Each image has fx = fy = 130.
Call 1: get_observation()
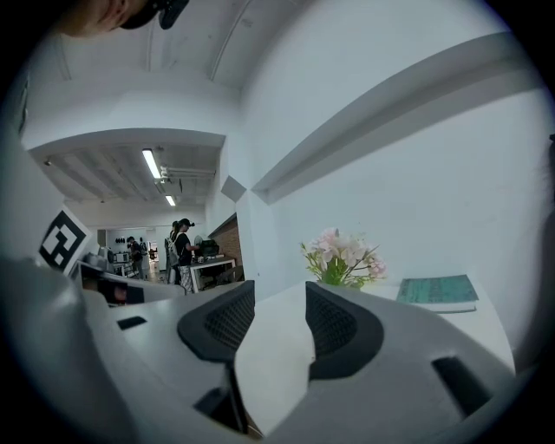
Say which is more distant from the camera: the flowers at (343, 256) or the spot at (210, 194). It's the spot at (210, 194).
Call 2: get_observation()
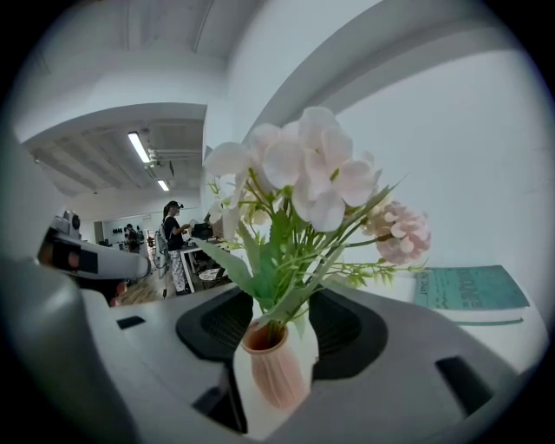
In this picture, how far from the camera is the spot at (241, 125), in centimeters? It's 69.0 cm away.
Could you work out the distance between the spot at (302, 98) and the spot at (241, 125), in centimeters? The distance is about 42.2 cm.
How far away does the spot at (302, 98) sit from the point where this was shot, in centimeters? Roughly 43.8 cm from the viewpoint.
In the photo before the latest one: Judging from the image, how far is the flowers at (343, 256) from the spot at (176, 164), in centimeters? Approximately 393.3 cm.
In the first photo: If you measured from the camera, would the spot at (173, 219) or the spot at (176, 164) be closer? Going with the spot at (176, 164).
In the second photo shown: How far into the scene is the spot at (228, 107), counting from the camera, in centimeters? Somewhere near 90.7 cm.
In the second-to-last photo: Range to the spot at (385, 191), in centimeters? Maybe 43.4 cm.
